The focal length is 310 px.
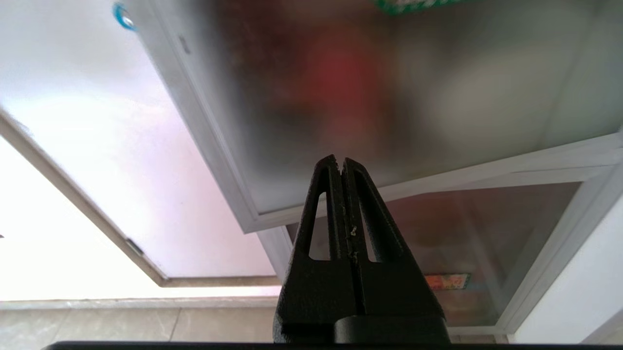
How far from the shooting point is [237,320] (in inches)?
54.06

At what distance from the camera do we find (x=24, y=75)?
716mm

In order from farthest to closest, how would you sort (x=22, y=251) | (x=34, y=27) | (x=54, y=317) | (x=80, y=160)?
(x=54, y=317)
(x=22, y=251)
(x=80, y=160)
(x=34, y=27)

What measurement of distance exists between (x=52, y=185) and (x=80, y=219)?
16.5cm

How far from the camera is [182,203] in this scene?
99.7 cm

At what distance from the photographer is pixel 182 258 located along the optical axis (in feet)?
4.028

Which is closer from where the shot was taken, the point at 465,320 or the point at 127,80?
the point at 127,80

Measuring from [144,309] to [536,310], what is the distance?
60.91 inches

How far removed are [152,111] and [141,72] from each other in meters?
0.099

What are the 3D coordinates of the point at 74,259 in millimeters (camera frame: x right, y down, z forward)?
(-923, 344, 1228)

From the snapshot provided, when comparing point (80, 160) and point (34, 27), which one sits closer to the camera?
point (34, 27)

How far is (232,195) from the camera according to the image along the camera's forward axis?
442mm

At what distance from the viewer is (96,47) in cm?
66.0

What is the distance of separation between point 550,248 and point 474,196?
259 mm

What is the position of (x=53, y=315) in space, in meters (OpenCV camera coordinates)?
(-1.249, 0.698, 1.525)

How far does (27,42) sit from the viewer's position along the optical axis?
663mm

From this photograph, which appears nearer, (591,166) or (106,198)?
(591,166)

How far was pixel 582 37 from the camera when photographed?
1.333ft

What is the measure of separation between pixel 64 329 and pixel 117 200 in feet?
3.124

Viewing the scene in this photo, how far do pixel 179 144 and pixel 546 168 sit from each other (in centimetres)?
80.3

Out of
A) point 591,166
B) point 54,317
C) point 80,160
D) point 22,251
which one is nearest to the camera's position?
point 591,166

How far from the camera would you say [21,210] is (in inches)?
40.45

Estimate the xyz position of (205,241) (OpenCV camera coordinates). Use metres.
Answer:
(-0.385, 0.251, 1.142)
